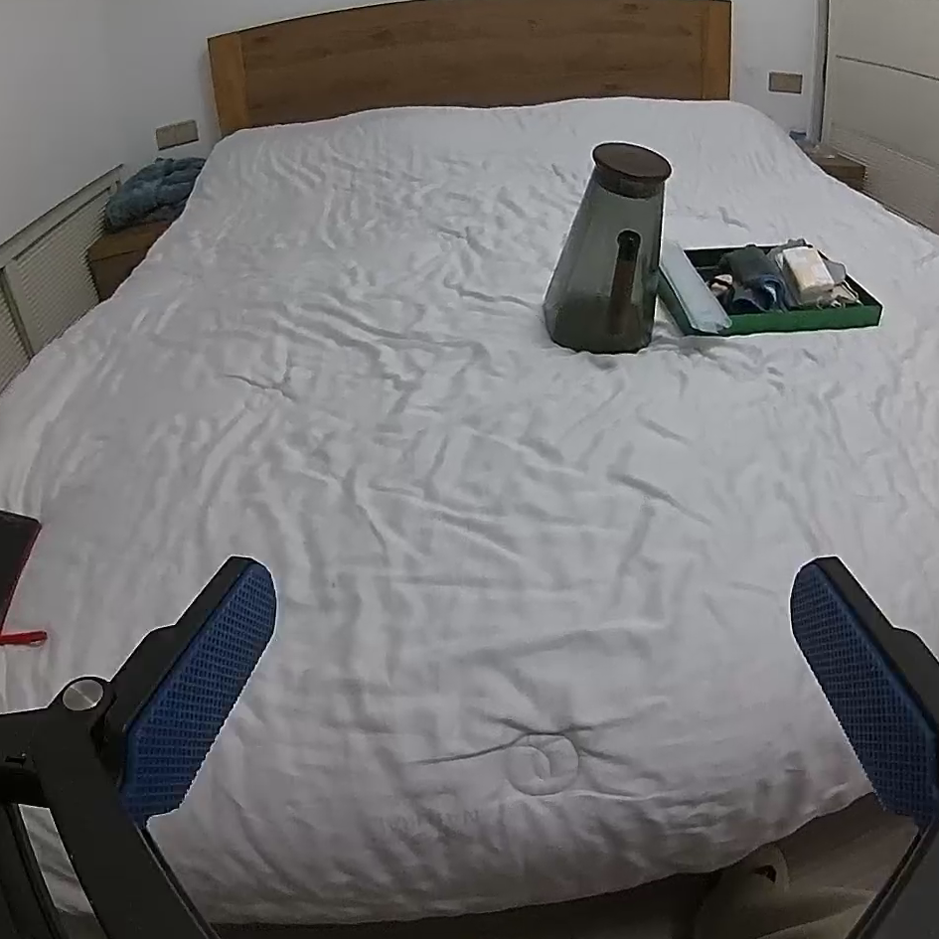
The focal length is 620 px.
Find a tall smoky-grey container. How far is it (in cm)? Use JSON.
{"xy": [603, 281], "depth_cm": 62.6}
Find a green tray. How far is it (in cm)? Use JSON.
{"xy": [708, 258], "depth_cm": 82.3}
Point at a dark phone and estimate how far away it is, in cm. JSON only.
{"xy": [2, 542], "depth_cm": 40.6}
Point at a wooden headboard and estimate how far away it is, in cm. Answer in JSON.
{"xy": [504, 48], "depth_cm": 167.3}
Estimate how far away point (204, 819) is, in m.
0.284
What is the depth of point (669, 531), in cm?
44.7
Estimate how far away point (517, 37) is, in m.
1.661
